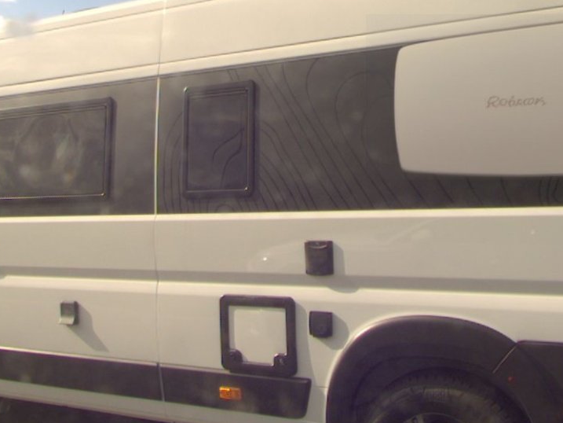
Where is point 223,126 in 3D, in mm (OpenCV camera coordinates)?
(-323, -444, 4167)

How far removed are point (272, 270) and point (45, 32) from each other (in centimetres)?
192

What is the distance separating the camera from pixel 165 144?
3.77m

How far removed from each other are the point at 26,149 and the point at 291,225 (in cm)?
208

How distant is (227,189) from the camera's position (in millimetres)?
3568

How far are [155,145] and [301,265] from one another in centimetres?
95

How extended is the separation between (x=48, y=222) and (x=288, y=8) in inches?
67.4

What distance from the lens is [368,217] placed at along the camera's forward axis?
3.30 metres

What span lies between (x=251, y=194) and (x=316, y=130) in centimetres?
43

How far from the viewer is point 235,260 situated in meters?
3.56

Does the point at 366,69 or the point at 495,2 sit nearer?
the point at 495,2

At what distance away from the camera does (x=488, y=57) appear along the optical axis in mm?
3127

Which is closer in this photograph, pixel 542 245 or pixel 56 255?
pixel 542 245

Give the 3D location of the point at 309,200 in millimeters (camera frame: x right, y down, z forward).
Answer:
(115, -49, 3400)

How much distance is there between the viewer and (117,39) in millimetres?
3946

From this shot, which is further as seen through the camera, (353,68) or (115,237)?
(115,237)

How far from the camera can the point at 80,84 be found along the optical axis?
4.04m

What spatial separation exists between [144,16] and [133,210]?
964 millimetres

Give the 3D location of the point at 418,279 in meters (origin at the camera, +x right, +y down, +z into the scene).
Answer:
(0.55, 0.26, 3.21)

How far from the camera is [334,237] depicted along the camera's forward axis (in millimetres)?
3348

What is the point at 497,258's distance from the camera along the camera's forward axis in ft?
10.0

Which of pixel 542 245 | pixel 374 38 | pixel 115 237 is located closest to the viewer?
pixel 542 245

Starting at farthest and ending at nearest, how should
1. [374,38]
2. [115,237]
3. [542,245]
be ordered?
1. [115,237]
2. [374,38]
3. [542,245]
